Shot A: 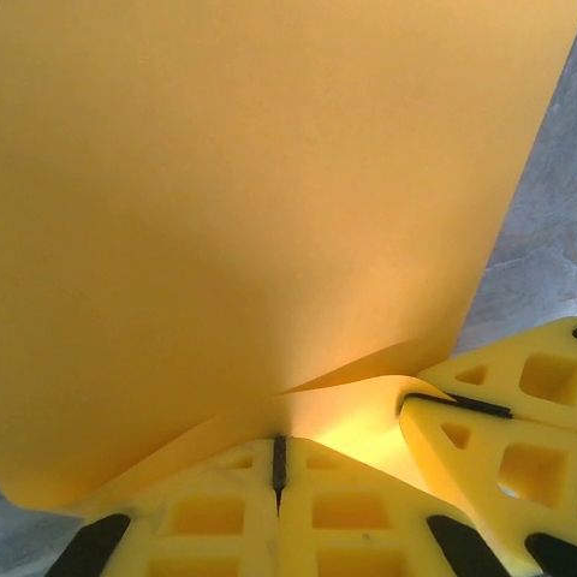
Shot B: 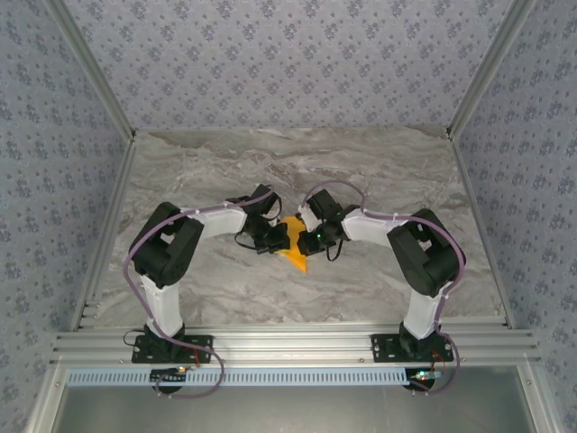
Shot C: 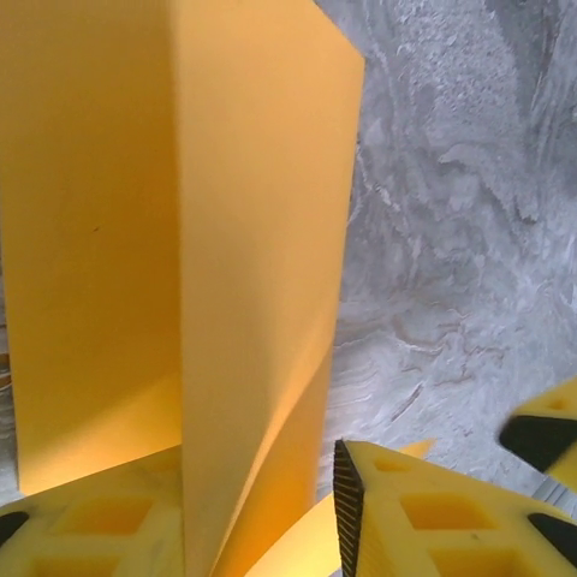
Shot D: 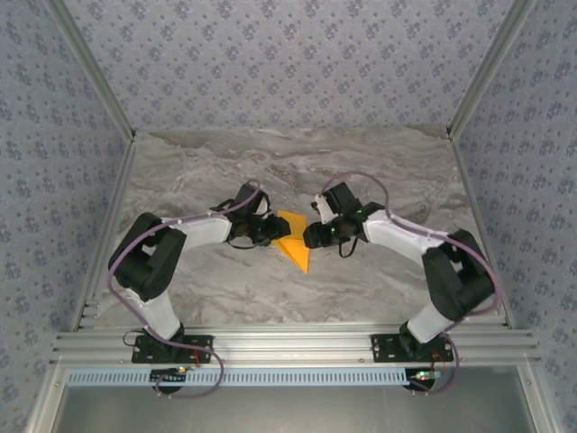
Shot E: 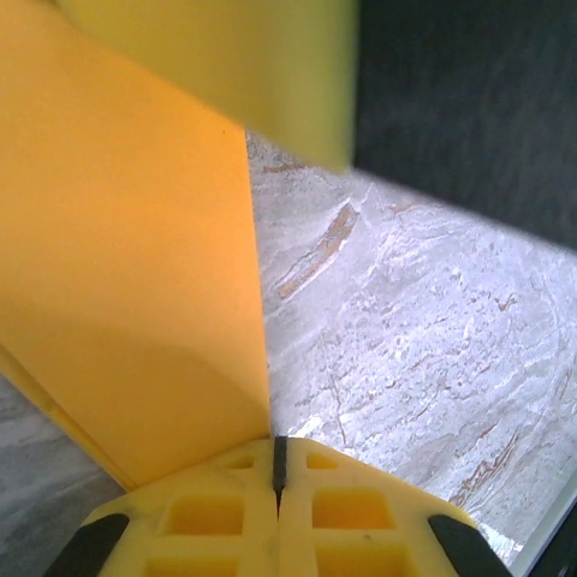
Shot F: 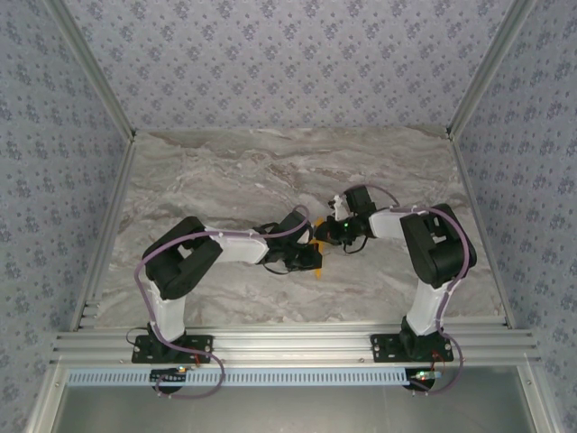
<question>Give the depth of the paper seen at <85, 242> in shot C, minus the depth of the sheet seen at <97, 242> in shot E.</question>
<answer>2.6 centimeters.</answer>
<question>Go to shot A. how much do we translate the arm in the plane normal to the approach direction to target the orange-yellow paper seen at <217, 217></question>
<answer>0.8 centimeters to the left, 5.3 centimeters up.</answer>
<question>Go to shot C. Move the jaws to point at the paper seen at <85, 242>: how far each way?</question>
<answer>3.6 centimeters to the left, 4.2 centimeters up.</answer>
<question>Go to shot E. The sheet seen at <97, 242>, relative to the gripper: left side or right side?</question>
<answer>Left.</answer>
